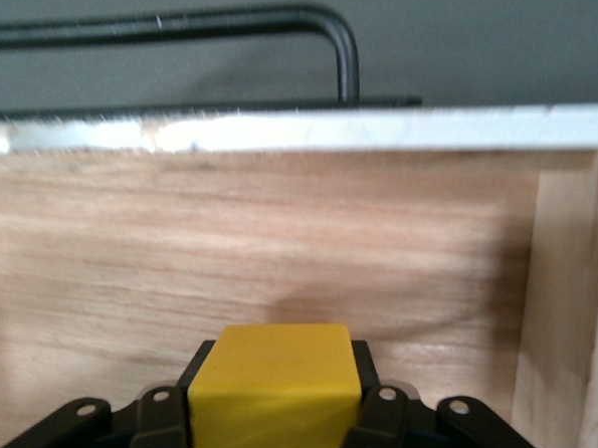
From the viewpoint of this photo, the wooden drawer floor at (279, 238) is 18cm away.
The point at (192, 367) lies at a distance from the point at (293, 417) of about 5cm.
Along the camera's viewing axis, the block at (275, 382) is 11cm out.
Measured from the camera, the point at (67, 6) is 26cm away.
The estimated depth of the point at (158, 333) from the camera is 19cm.
